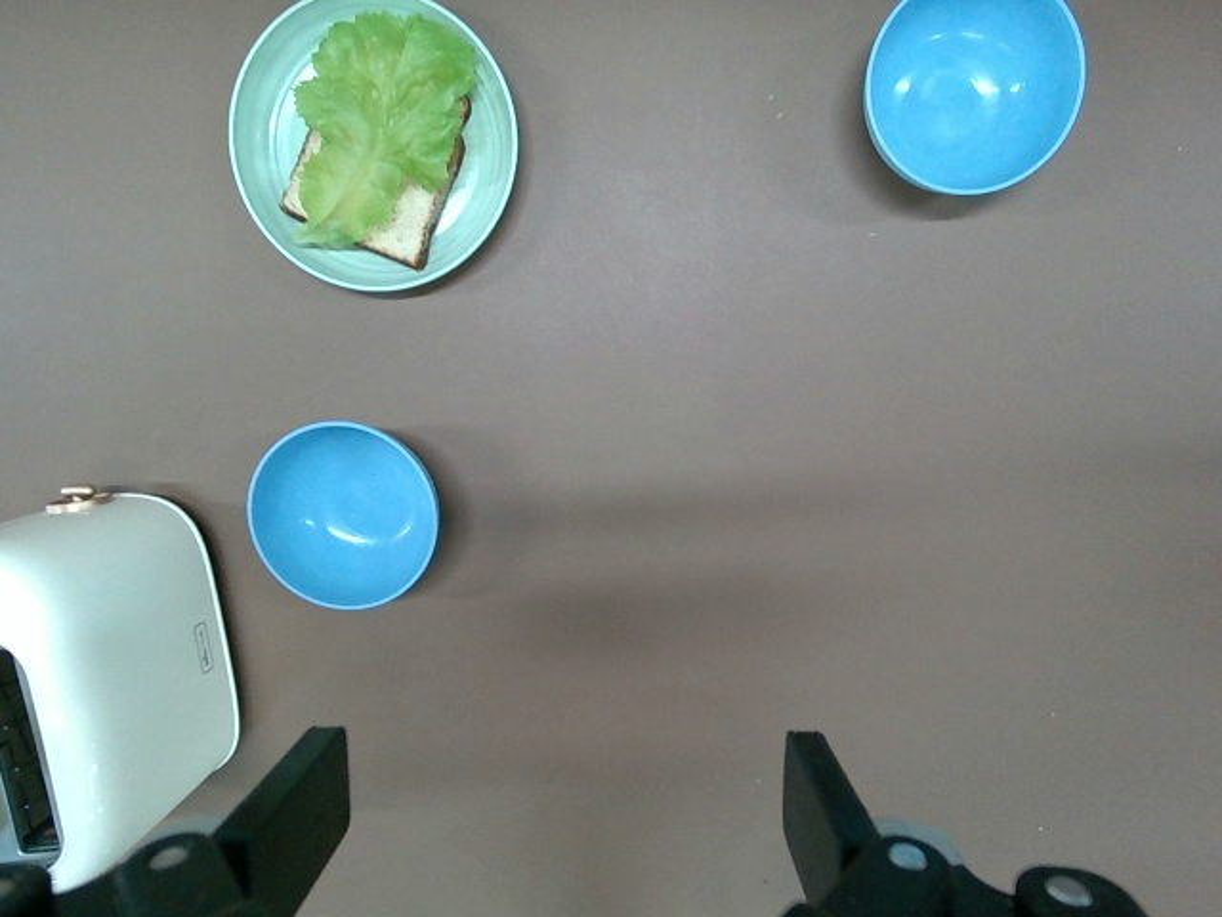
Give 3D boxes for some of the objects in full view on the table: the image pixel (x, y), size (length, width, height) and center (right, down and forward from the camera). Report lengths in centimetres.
1. blue bowl: [344, 514]; [13.1, 12.5, 5.0]; [-19.0, 4.1, 54.3] cm

